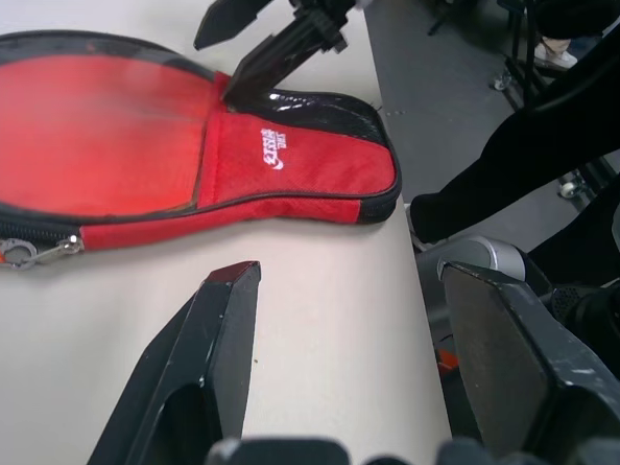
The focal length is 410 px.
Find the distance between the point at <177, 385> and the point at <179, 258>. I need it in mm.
171 mm.
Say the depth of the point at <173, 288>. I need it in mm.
212 mm.
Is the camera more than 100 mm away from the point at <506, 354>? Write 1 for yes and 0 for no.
0
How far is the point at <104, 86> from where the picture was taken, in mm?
267 mm.
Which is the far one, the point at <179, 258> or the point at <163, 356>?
The point at <179, 258>.
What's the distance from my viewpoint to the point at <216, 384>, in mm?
64 mm.
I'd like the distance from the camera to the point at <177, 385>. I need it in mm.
61 mm.
